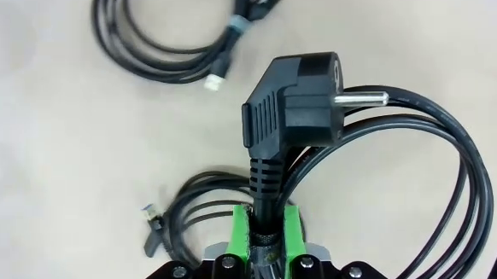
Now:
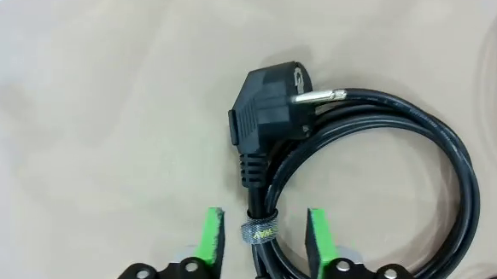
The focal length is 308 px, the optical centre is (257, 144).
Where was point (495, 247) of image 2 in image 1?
[170, 152]
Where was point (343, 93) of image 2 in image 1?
moved
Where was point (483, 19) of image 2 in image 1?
[74, 20]
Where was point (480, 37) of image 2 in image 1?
[75, 32]
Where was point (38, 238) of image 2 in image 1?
out of view
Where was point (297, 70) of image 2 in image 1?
moved
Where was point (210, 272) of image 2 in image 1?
on the gripper
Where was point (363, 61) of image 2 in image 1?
[26, 83]
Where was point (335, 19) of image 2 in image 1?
[12, 71]
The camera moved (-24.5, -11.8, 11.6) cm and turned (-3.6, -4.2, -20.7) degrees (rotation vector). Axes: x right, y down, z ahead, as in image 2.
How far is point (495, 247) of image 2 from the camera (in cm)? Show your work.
Match in image 1: (170, 152)
Lens distortion: too large to triangulate
Depth: about 18.0 cm
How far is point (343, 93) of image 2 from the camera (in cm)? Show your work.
Match in image 1: it moved, so can't triangulate
Depth: about 14.3 cm
